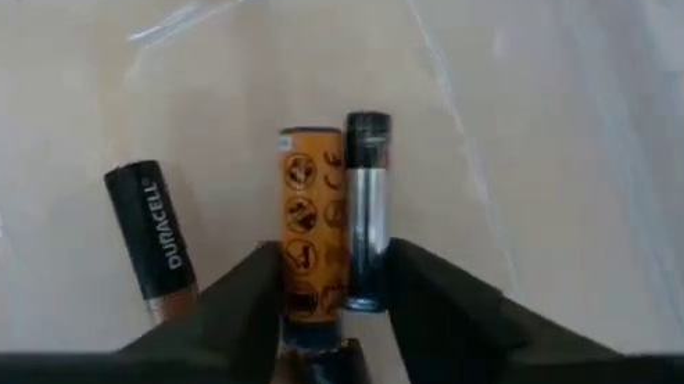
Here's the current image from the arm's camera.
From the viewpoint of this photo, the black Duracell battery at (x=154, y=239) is 10.9 cm away.
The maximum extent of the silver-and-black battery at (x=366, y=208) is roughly 4.4 cm.
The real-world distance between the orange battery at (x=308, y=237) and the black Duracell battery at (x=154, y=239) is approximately 3.9 cm.
